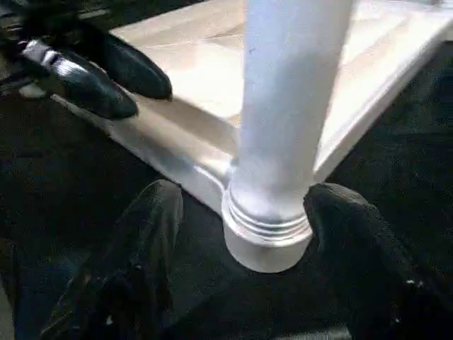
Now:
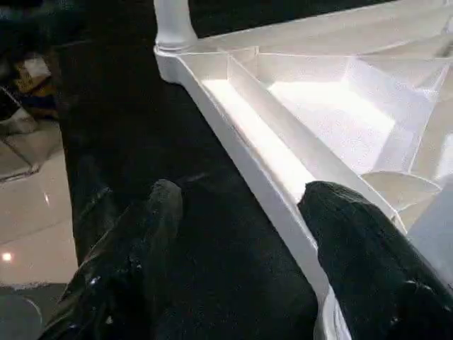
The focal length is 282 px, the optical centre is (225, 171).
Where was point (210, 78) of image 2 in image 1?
hidden
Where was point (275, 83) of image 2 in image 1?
hidden
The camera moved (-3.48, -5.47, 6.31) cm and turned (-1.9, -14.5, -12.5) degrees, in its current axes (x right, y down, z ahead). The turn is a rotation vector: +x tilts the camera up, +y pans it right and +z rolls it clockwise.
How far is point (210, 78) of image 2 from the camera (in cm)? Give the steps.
In image 1: hidden, so can't triangulate
Depth ≈ 31.8 cm
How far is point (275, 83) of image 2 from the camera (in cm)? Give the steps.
In image 1: hidden, so can't triangulate
Depth ≈ 34.4 cm
